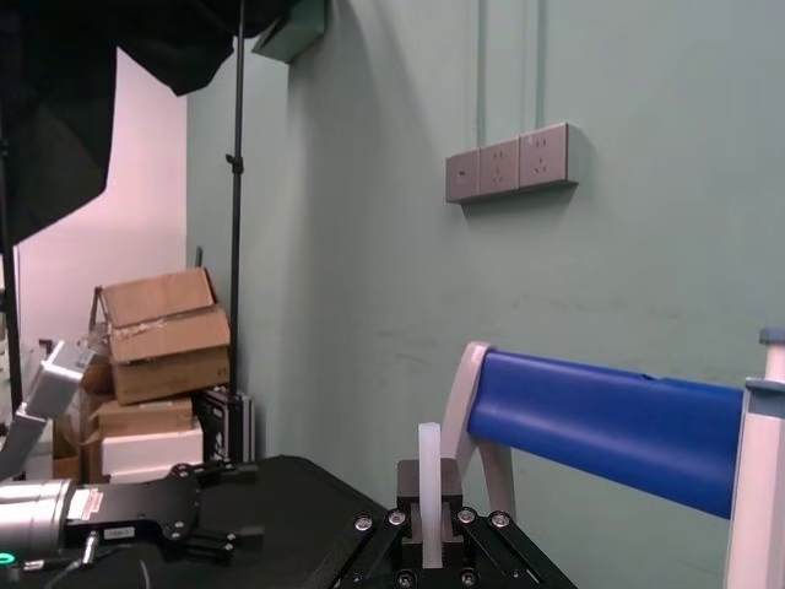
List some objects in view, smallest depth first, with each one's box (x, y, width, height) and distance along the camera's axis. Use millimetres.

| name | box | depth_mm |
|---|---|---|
| blue folding chair | [442, 330, 343, 259] | 262 |
| wall power socket | [445, 123, 136, 79] | 742 |
| black softbox | [0, 0, 298, 409] | 1088 |
| white box | [102, 420, 102, 55] | 1583 |
| white box | [109, 465, 64, 18] | 1588 |
| cardboard box | [90, 398, 103, 39] | 1603 |
| cardboard box | [78, 390, 36, 95] | 1618 |
| cardboard box | [91, 268, 138, 137] | 1705 |
| cardboard box | [52, 418, 29, 64] | 2130 |

